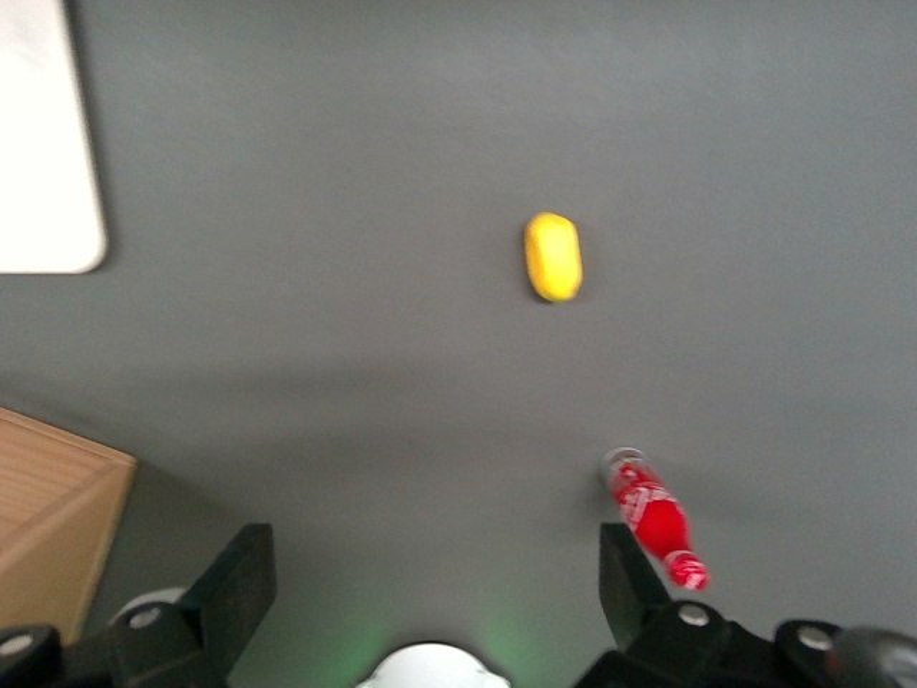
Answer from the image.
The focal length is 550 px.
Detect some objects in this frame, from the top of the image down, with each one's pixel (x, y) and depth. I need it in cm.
- white rectangular board: [52, 221]; 51.2 cm
- yellow capsule-shaped object: [550, 240]; 49.8 cm
- wooden box: [62, 493]; 48.5 cm
- red soda bottle: [654, 515]; 47.5 cm

